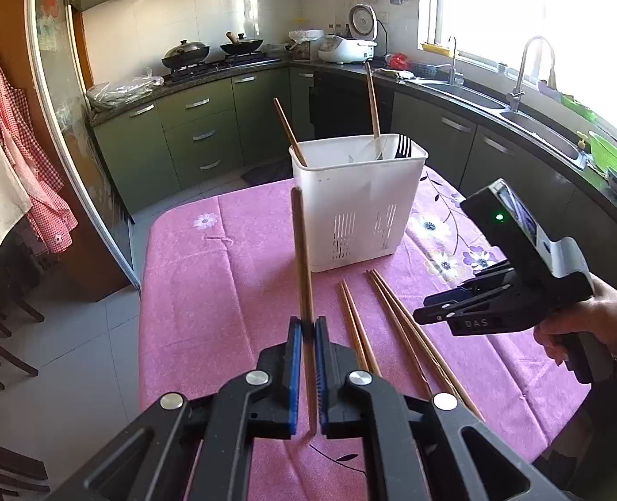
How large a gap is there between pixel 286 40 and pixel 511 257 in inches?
94.96

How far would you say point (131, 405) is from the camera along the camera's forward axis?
0.798 m

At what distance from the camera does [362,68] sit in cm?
117.1

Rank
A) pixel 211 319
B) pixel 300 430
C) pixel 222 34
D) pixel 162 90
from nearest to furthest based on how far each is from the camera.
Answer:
pixel 300 430, pixel 211 319, pixel 162 90, pixel 222 34

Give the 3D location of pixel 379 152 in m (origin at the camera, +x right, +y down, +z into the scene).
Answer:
(0.085, -0.118, 0.304)

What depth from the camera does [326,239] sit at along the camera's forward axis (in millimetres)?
310

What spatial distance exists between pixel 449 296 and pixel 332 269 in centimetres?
15.8

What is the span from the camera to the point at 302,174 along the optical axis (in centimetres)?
24.6

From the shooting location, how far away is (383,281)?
33.9cm

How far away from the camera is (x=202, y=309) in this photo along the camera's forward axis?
31.9cm

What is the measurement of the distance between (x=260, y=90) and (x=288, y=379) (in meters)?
1.797

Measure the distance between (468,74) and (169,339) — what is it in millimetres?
1657

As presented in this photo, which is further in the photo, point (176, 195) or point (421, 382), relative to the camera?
point (176, 195)

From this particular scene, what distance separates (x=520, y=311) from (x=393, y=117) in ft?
3.662

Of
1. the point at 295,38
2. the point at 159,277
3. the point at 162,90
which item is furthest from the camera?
the point at 295,38

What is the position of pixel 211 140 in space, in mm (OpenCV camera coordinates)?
(-611, -702, 1553)

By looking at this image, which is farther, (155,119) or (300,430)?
(155,119)

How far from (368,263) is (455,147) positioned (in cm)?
78.1

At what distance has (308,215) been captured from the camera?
0.280 metres

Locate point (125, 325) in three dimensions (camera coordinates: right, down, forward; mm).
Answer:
(-876, 354, 1056)

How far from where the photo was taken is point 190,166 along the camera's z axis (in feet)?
5.216

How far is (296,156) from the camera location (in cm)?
25.7

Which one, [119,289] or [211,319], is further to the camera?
[119,289]
